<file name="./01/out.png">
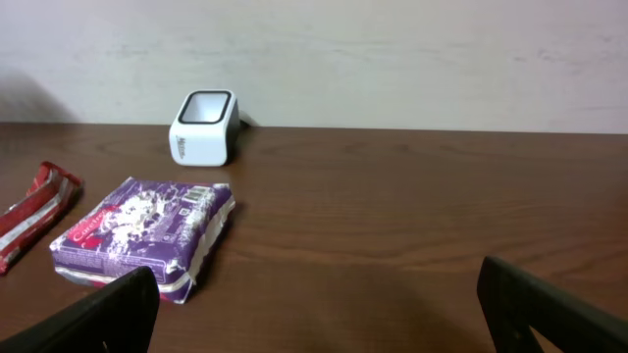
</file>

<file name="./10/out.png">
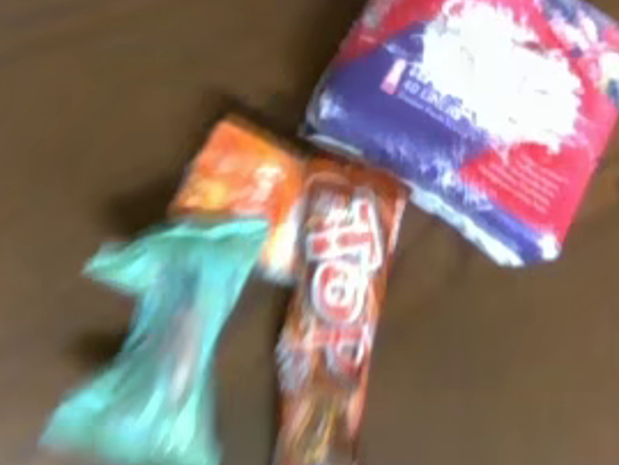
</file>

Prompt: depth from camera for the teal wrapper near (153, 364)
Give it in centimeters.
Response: The teal wrapper near (153, 364) sits about 32.9 cm away.

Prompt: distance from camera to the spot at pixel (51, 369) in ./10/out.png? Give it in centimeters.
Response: Somewhere near 35.6 cm.

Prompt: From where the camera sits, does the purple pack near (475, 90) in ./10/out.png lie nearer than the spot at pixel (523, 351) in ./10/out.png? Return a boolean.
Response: True

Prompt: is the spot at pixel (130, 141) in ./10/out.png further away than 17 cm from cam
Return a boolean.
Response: True

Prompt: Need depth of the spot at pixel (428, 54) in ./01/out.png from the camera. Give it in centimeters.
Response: Depth: 52.0 cm.

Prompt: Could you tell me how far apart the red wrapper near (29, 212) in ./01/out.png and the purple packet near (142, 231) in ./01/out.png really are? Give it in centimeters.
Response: About 18.7 cm apart.

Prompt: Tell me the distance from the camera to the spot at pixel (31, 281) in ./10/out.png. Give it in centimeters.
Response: It's about 35.7 cm away.

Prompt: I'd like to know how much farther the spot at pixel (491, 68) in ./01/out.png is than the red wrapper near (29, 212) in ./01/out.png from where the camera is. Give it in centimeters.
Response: Approximately 16.7 cm.

